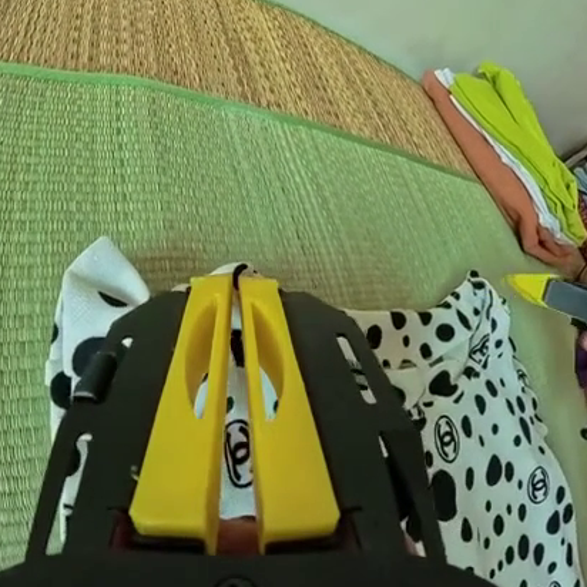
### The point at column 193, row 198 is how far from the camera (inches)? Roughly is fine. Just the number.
10

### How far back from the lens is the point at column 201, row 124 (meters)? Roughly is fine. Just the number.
0.29

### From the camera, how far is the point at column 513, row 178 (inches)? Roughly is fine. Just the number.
23

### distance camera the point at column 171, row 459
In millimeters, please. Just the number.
69

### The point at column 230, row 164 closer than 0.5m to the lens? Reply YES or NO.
YES

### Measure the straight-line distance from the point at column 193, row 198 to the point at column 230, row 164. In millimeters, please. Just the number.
53

